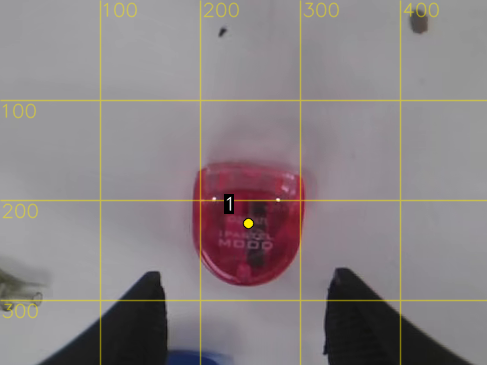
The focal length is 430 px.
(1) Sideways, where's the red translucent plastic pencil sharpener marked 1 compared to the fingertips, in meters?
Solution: right by 0.002
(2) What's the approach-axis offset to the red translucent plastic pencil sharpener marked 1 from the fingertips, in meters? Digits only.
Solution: 0.021
